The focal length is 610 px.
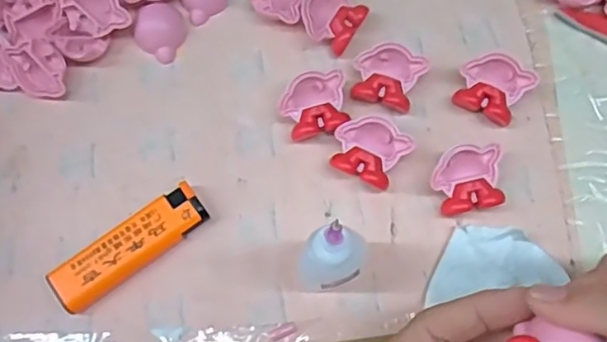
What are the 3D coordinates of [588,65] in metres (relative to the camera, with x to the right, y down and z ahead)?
(0.154, -0.057, 0.327)

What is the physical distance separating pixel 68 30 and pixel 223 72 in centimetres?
8.4

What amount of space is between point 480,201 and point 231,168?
0.418 ft

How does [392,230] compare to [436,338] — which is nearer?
[436,338]

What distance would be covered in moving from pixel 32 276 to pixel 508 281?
235mm

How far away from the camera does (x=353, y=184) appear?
314mm

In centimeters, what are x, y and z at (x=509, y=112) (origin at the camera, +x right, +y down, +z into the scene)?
(10.6, -3.0, 31.2)

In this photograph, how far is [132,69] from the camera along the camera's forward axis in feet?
1.125

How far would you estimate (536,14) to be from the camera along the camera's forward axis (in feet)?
1.113

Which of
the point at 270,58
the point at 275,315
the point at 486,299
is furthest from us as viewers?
the point at 270,58

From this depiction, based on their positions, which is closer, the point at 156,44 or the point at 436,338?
the point at 436,338

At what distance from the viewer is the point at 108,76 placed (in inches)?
13.45

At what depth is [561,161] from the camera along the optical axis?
1.025ft

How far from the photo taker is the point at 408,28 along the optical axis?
343 millimetres

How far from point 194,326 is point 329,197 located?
92mm

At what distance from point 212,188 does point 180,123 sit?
0.138 feet

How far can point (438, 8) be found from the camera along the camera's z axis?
347 mm

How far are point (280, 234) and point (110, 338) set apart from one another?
96mm

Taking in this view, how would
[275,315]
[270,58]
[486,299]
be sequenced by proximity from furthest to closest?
1. [270,58]
2. [275,315]
3. [486,299]

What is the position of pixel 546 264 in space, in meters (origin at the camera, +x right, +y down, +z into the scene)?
(0.118, 0.045, 0.292)

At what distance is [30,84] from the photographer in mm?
336

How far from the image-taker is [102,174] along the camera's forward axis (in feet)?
1.061

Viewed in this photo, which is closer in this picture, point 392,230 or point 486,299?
point 486,299
